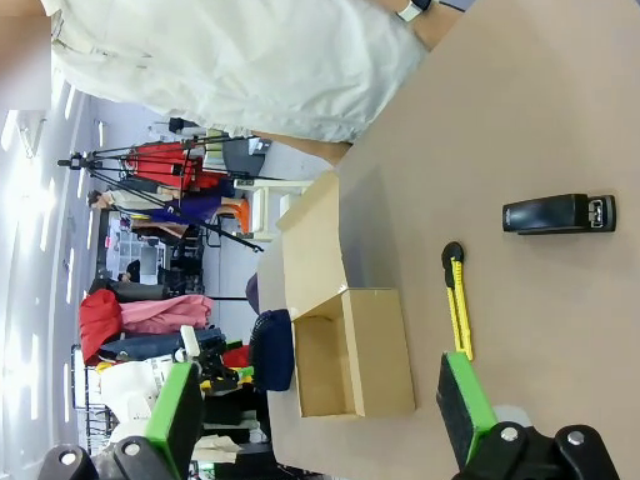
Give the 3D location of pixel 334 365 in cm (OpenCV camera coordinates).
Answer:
(2.8, 23.8, 83.6)

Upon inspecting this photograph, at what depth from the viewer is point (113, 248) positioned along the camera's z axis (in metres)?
6.212

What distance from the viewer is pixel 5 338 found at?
3.699 m

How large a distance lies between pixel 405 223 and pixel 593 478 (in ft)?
1.942

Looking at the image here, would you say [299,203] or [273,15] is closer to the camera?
[273,15]

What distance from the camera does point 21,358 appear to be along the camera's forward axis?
419.2 centimetres

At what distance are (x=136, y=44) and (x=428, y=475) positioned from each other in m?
0.752

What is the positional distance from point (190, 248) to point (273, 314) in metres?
5.830

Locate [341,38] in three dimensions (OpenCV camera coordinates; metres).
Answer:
(0.035, -0.313, 0.656)

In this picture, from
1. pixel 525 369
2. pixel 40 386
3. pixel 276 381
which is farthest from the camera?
pixel 40 386

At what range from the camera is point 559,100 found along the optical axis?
1.316 feet

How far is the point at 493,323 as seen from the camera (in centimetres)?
48.7

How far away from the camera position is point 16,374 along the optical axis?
155.55 inches

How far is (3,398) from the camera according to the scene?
3.414 meters

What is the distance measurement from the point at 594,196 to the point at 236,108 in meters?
0.575

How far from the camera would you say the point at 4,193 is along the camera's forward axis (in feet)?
12.040

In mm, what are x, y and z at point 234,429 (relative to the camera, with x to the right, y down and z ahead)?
(-432, 965, 2143)

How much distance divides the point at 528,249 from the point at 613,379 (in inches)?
6.51

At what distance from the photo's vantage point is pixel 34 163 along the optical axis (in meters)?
4.677

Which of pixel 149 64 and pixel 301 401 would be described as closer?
pixel 149 64

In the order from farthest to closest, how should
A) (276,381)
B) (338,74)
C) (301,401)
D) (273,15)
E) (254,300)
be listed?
(254,300) > (276,381) > (301,401) > (338,74) > (273,15)

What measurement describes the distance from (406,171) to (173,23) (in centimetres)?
40.7

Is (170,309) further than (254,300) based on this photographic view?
Yes
